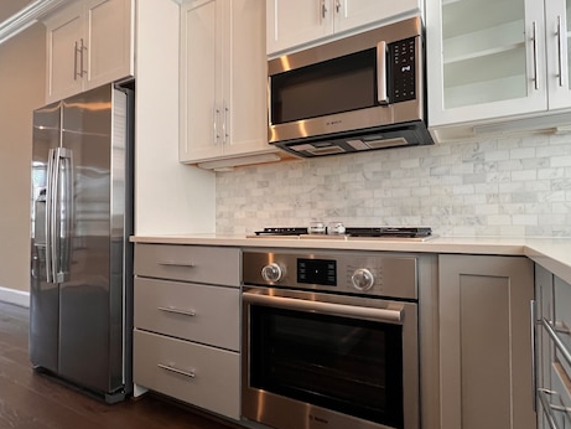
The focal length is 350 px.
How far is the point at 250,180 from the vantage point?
2333 mm

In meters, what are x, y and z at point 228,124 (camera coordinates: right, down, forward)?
(-0.32, -0.52, 2.07)

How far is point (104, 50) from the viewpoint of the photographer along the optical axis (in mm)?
2206

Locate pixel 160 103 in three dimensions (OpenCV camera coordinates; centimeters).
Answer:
(-75, -67, 219)

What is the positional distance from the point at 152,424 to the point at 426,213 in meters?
1.71

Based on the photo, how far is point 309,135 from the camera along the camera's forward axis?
1.64 metres

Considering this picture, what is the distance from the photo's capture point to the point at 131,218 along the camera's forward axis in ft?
6.88

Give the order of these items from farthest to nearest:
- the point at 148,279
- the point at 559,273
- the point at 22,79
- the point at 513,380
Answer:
the point at 22,79 > the point at 148,279 > the point at 513,380 > the point at 559,273

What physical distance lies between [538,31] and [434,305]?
106cm

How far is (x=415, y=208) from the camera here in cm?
173

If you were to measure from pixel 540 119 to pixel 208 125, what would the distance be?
5.60 feet

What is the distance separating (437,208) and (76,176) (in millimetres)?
2076

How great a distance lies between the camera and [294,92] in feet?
5.58

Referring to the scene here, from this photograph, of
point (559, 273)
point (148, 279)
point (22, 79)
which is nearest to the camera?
point (559, 273)

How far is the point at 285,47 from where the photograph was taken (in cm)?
172

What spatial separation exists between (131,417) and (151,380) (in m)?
0.18

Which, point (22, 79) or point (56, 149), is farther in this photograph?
point (22, 79)

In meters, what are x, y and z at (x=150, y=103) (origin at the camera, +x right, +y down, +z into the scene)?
(-0.79, -0.66, 2.14)

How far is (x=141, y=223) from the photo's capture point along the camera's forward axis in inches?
81.9

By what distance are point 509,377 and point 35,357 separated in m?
2.77

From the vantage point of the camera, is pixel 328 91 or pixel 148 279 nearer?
pixel 328 91

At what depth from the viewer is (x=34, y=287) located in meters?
2.47

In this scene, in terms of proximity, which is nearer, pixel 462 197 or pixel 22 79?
pixel 462 197
